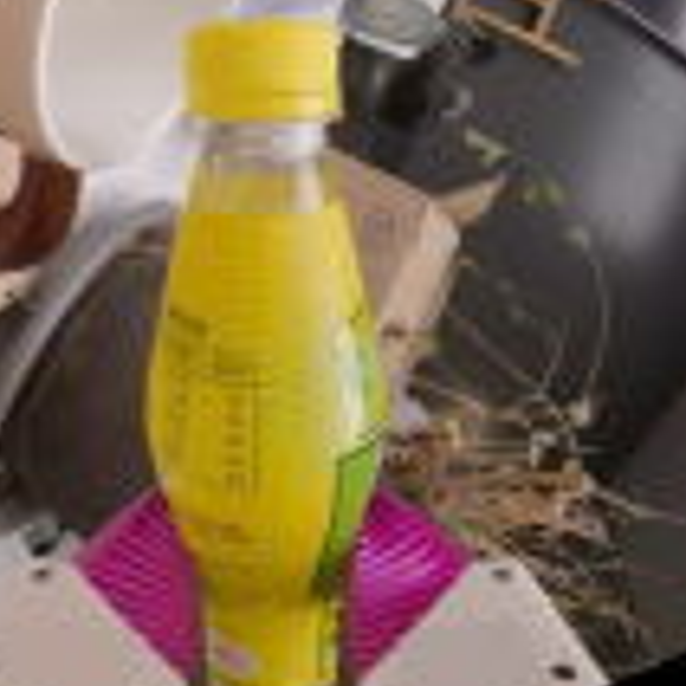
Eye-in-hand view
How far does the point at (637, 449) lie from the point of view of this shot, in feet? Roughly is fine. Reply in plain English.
It's 9 feet away.
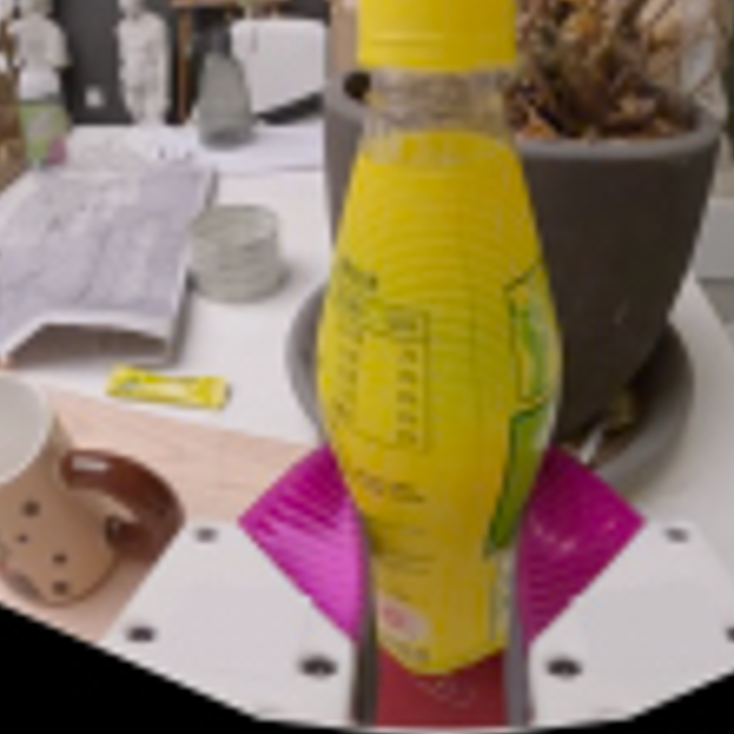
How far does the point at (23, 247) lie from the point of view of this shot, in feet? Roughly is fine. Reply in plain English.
It's 2 feet away.
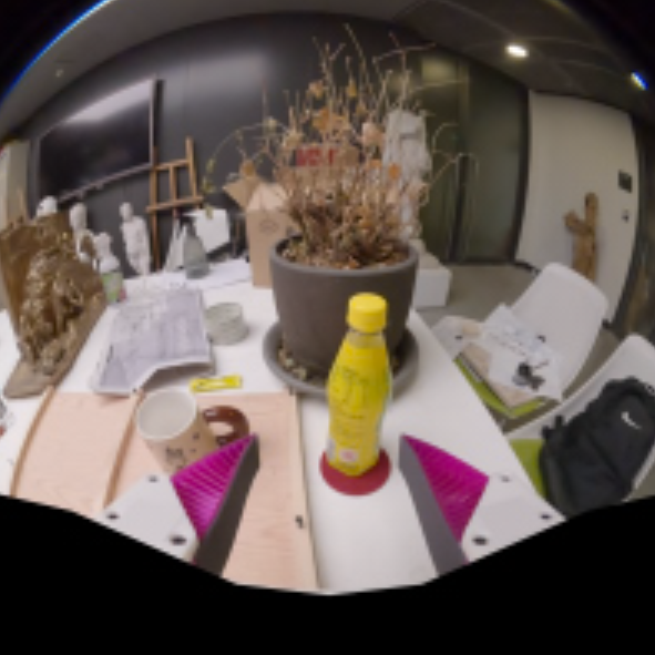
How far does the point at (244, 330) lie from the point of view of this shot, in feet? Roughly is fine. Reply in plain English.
It's 2 feet away.
